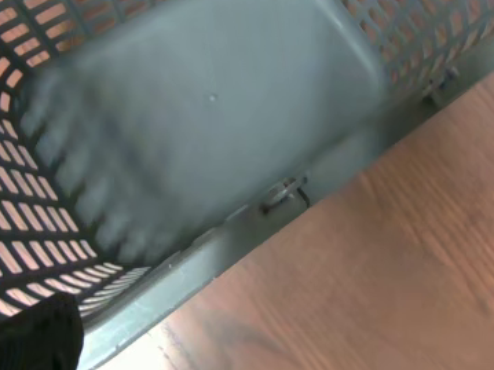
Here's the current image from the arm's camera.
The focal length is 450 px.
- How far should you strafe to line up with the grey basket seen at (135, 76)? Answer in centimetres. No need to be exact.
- Best guess: 17 cm left.
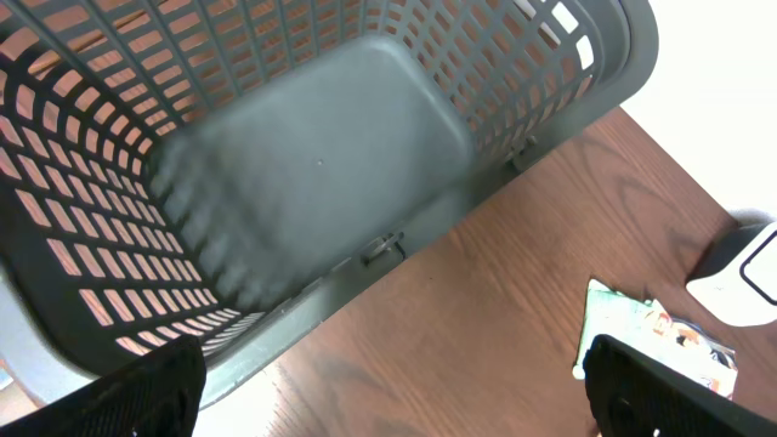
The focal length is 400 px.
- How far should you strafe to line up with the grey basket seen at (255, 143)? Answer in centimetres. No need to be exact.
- Best guess: 17 cm left.
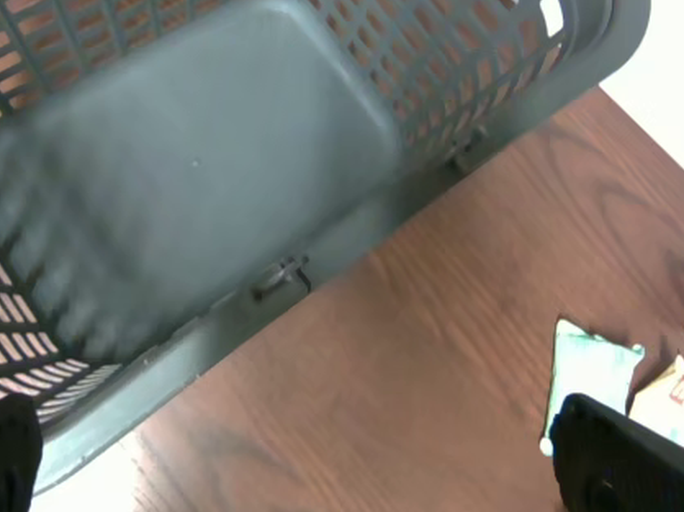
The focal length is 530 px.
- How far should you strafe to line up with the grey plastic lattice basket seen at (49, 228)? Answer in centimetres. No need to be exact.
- Best guess: 20 cm left.
